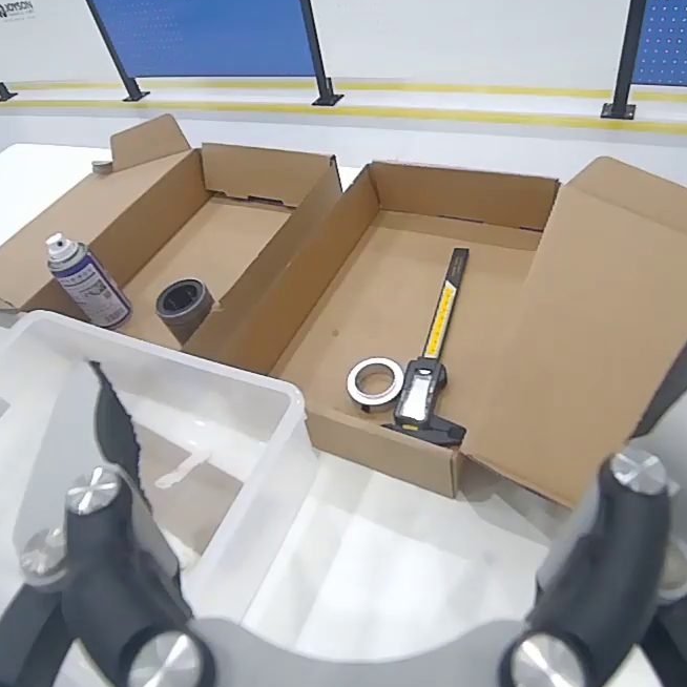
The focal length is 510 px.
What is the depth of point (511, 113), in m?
2.26
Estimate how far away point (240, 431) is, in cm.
44.0
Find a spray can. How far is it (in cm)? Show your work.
Pixel: (77, 269)
Endpoints: (50, 237), (120, 324)
Span in pixels = √((120 - 50)² + (324 - 237)²) = 112 px
Physical span ≈ 11.4 cm
Depth = focal length × physical span / span in pixels = 510 × 11.4 / 112 = 51.9 cm
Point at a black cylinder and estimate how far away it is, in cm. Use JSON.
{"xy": [184, 304], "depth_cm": 49.0}
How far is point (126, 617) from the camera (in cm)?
6.6
